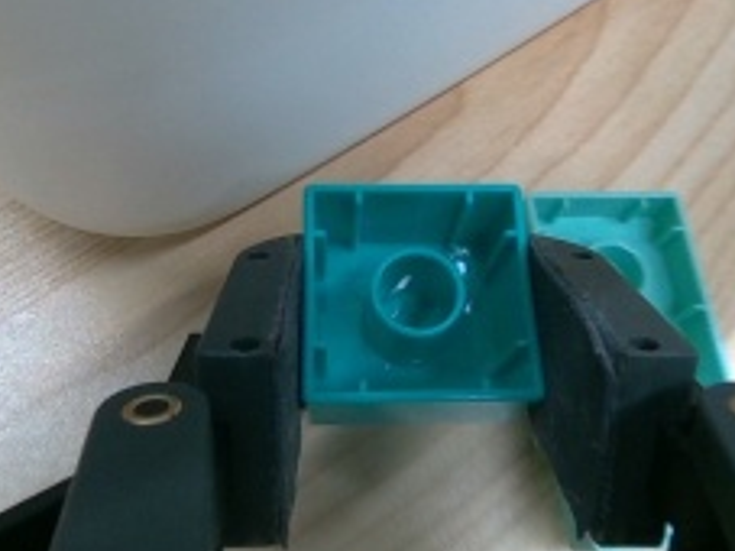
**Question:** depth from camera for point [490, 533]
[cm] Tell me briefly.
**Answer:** About 12.4 cm.

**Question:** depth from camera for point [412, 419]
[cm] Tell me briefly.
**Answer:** About 9.6 cm.

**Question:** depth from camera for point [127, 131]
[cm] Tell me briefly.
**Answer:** About 8.8 cm.

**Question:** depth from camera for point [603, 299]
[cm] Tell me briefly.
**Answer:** About 8.5 cm.

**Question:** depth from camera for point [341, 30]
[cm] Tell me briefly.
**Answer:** About 9.6 cm.

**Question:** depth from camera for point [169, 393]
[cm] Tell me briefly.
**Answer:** About 7.3 cm.

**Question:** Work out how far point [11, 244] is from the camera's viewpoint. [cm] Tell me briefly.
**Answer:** 12.9 cm, roughly.

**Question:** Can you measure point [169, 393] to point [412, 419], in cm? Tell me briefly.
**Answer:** That's roughly 3.6 cm.

